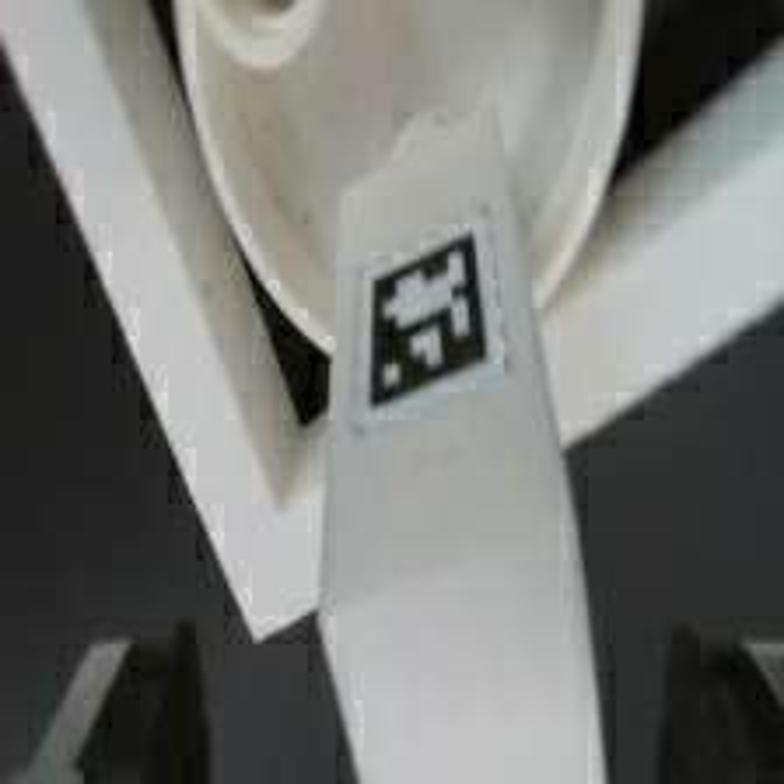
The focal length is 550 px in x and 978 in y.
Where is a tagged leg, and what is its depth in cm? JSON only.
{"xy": [435, 386], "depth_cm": 9.0}
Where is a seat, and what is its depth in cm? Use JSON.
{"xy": [316, 106], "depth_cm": 14.8}
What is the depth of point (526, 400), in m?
0.083
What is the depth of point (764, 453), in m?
0.172
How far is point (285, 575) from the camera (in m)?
0.159
